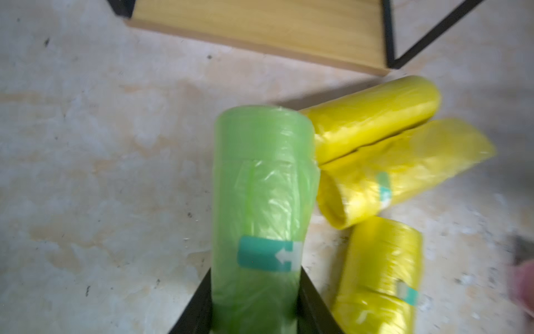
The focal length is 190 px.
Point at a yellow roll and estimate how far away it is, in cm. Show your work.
Position in the image: (356, 120)
Opposite edges: (365, 89), (382, 139)
Size in pixels = √((382 - 365)² + (139 - 89)²) = 53 px
Real size ≈ 4.4 cm
Distance = focal length × real size / size in pixels = 190 × 4.4 / 53 = 15.8 cm
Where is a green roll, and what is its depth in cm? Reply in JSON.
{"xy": [266, 171], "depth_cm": 6.4}
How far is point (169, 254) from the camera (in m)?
0.156
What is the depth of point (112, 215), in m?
0.156
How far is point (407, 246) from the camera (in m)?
0.138
